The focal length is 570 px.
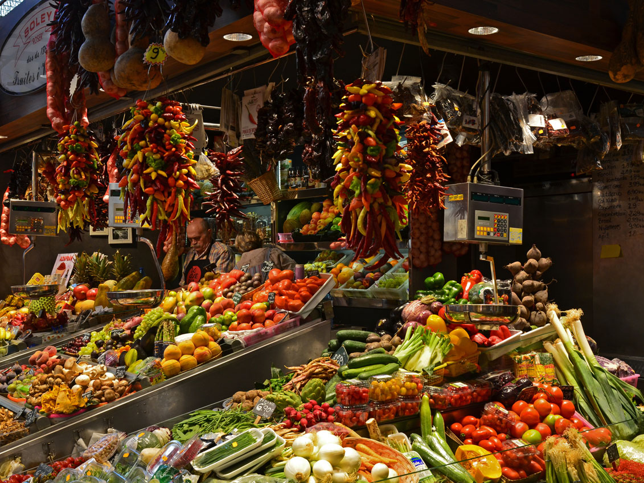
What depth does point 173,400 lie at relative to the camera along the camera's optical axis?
3.80m

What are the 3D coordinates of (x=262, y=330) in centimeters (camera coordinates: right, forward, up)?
(-47, 444, -70)

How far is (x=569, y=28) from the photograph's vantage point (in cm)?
376

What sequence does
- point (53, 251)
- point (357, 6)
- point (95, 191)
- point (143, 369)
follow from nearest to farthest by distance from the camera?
point (357, 6)
point (143, 369)
point (95, 191)
point (53, 251)

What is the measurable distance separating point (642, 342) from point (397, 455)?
4516 mm

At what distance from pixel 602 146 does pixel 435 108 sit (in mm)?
1855

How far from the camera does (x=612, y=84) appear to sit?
4.63 m

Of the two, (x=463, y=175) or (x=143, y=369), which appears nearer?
(x=143, y=369)

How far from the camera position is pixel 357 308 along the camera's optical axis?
5.79 metres

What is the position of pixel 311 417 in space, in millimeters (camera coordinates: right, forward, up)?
(-59, 3070, -957)

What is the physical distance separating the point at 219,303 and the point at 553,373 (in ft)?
9.04

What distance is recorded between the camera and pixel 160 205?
3.51 meters

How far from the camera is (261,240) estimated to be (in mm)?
6869

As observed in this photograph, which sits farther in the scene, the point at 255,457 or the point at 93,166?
the point at 93,166

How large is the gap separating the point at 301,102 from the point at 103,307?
3046 millimetres

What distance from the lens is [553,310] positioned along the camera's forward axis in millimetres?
3927

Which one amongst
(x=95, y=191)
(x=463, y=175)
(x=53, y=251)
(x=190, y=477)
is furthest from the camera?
(x=53, y=251)

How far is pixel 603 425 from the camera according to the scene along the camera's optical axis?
3554mm

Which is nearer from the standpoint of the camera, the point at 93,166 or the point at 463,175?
the point at 93,166

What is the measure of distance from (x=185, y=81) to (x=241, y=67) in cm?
43

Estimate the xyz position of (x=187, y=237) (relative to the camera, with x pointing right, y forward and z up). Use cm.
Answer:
(-191, 801, 6)

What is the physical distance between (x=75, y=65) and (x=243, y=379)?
270cm

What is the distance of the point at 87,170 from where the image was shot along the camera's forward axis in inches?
176
